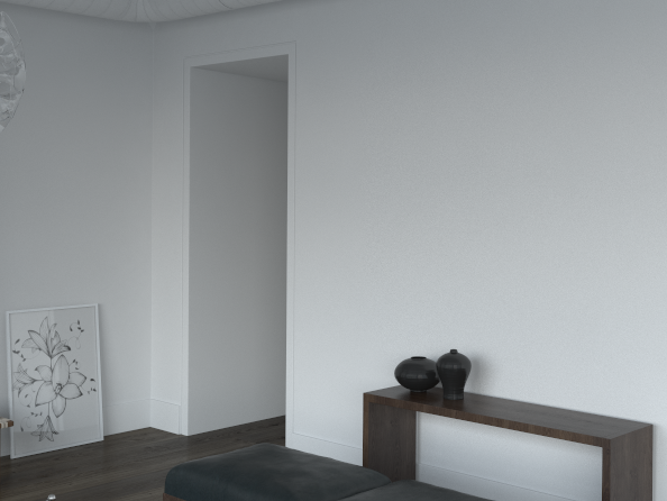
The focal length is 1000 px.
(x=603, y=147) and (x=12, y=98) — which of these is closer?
(x=12, y=98)

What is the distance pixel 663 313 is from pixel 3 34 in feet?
9.69

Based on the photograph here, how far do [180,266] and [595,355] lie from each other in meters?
3.11

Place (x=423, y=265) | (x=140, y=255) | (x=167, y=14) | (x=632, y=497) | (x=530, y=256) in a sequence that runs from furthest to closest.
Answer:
(x=140, y=255) > (x=167, y=14) > (x=423, y=265) > (x=530, y=256) > (x=632, y=497)

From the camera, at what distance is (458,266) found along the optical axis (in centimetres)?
508

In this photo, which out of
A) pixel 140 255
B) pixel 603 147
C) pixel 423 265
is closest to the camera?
pixel 603 147

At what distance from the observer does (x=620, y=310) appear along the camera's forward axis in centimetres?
446

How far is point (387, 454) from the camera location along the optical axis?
5096 millimetres

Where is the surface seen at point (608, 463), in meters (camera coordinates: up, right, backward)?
(-0.86, 1.12, -4.06)

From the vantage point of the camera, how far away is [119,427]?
267 inches

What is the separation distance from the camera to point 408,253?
17.4ft

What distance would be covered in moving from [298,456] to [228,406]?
267 cm

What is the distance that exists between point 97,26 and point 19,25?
21.6 inches

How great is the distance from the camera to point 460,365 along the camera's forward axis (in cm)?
478

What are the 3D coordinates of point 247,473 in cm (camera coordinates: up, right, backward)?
(-90, -35, -411)

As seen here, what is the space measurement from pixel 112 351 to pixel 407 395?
2.57 metres

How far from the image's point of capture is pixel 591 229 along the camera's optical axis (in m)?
4.54

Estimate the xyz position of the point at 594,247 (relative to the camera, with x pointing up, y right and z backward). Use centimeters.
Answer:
(1, 120, -453)

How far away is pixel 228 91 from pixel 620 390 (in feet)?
11.6

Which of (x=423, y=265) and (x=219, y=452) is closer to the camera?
(x=423, y=265)

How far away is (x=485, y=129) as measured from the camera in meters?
4.93

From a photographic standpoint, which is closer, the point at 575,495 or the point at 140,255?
the point at 575,495

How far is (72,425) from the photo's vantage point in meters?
6.42
